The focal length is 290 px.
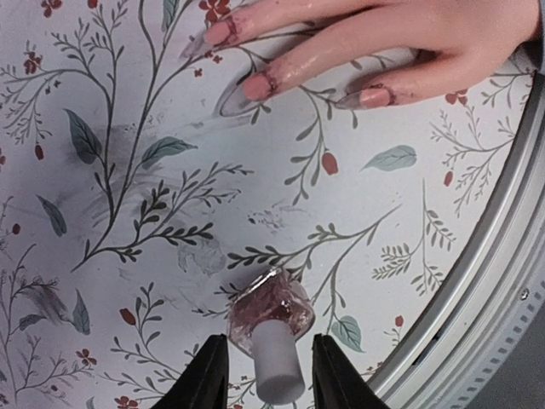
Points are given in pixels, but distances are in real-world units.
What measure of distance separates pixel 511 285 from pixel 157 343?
0.801 ft

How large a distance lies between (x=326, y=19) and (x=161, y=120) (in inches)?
3.43

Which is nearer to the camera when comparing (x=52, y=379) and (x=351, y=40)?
(x=351, y=40)

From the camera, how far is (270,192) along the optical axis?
5.15 inches

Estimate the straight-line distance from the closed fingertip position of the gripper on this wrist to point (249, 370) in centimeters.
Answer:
7.4

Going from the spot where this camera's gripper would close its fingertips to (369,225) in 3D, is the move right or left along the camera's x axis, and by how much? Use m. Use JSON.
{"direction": "right", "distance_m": 0.049}

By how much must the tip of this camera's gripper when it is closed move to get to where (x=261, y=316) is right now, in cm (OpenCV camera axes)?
(-0.4, -0.7, 1.2)

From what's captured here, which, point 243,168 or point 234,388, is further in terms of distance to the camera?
point 234,388

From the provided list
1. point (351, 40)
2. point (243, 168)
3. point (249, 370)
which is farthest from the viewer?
point (249, 370)

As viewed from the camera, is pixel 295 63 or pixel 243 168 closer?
pixel 295 63

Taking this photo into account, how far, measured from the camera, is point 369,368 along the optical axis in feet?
0.516

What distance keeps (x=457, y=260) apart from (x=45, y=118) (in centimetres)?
24.6

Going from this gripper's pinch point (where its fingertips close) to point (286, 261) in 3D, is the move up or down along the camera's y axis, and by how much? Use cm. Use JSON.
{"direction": "up", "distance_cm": 2.3}

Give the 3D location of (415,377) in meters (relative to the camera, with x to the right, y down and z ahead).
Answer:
(0.105, 0.126, 0.164)

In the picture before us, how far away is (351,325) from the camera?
0.149 meters

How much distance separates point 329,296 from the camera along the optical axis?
5.66 inches

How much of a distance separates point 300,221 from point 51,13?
175 mm

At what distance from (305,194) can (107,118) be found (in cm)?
10.0

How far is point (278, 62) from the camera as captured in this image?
0.338ft

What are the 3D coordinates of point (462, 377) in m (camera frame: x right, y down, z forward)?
(0.158, 0.145, 0.170)

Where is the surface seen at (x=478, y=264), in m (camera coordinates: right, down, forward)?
(0.132, 0.041, 0.149)

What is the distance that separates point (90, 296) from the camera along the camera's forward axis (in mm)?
134

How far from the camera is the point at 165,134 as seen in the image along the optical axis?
0.122 metres

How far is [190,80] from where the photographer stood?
11.8cm

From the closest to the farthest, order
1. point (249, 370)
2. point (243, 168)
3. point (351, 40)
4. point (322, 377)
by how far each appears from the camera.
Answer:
point (322, 377), point (351, 40), point (243, 168), point (249, 370)

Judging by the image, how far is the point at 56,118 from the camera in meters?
0.115

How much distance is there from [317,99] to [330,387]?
11.2 cm
